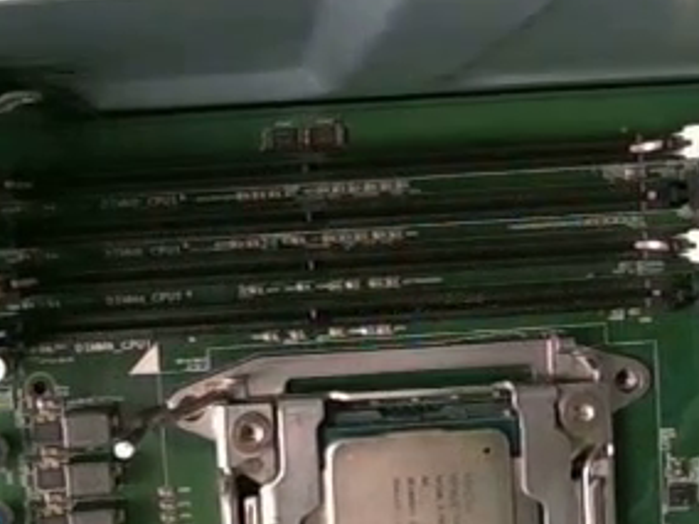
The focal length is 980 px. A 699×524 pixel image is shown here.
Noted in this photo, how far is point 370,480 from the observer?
0.204m

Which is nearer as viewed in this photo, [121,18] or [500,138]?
[121,18]

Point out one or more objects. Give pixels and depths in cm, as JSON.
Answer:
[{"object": "cpu cover", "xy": [562, 377], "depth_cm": 21.3}]

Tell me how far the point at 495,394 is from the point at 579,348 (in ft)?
0.067

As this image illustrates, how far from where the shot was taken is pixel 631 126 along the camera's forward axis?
212 millimetres

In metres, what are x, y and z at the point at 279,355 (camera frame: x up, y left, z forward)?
(-0.020, 0.015, 0.208)

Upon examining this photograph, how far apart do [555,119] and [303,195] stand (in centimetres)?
5.6

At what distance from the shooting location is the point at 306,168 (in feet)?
0.677

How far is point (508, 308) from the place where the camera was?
0.692 ft

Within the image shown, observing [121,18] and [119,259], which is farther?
[119,259]

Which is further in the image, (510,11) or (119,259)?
(119,259)

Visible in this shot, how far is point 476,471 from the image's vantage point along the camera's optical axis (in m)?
0.206

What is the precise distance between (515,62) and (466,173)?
0.114ft

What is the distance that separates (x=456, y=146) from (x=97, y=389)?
0.304 ft

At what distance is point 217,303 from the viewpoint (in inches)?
8.12

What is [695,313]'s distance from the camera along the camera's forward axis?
21.8 cm

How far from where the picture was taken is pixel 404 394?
20.5 centimetres

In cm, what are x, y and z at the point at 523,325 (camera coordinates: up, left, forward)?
(-1.4, -3.7, 21.3)
